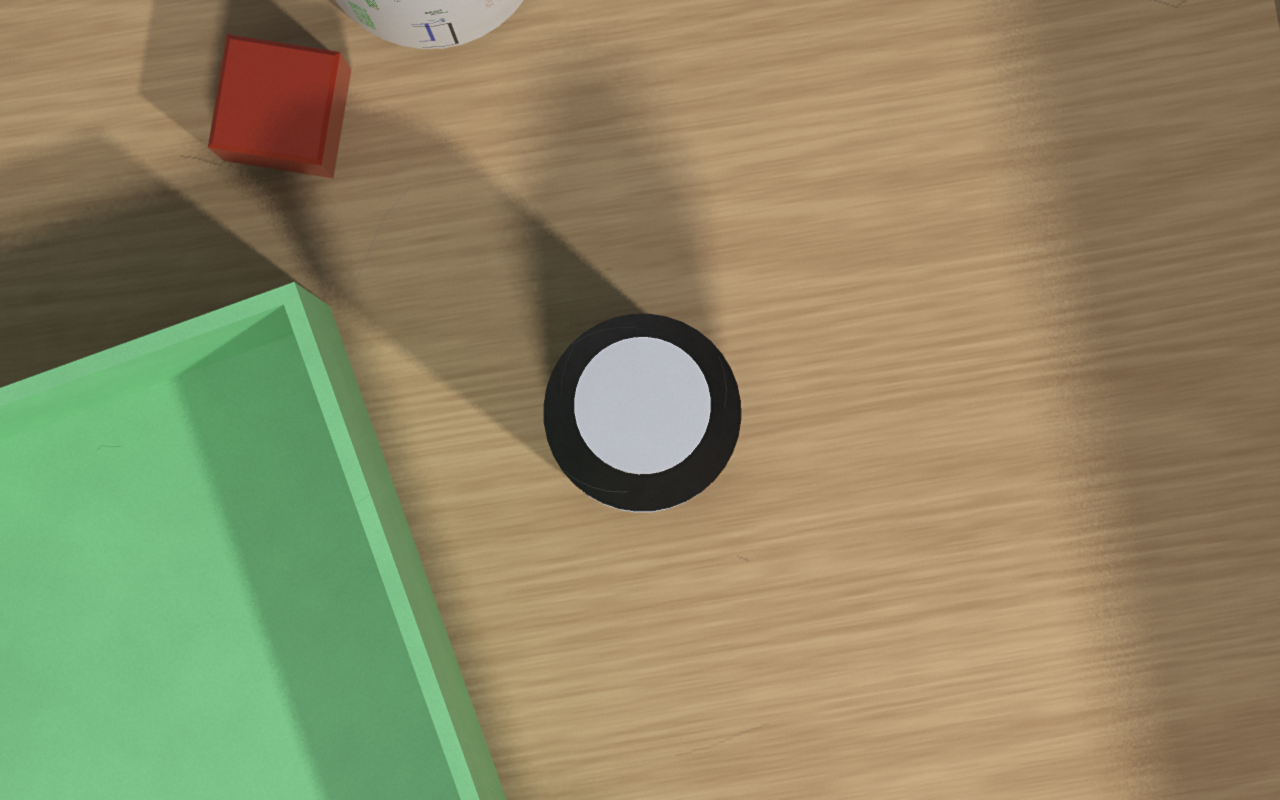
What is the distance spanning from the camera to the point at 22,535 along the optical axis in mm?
727

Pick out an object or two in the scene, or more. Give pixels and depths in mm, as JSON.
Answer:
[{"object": "block", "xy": [280, 106], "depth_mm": 705}]

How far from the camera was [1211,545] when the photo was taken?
0.730 metres

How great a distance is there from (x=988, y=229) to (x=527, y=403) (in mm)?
133

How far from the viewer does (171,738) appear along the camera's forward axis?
2.378 feet

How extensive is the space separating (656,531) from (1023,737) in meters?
0.112

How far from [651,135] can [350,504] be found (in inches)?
5.04

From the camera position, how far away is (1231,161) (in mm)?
734

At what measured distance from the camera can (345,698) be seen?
725mm

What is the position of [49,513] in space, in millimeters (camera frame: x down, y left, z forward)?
(30, 158, 727)

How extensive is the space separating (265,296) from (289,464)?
0.269ft

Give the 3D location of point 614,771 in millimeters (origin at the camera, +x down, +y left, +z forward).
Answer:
(99, 7, 727)

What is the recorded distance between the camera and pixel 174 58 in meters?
0.736

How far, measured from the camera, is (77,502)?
2.387 feet

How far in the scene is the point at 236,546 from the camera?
72.7cm
